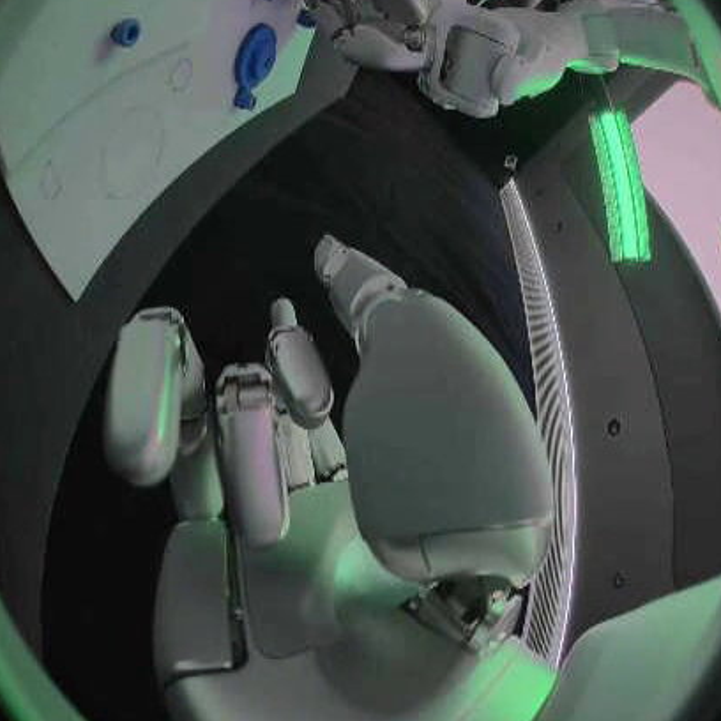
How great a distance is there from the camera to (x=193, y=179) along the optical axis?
0.202 metres

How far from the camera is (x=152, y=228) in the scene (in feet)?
0.574

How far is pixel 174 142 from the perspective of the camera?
135 mm

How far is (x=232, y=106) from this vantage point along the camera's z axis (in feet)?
0.589

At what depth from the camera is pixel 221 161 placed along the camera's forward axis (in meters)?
0.238

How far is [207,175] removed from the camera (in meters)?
0.226

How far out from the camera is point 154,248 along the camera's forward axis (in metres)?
0.194

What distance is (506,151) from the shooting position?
2.108m

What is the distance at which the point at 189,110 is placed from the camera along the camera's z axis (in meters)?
0.129
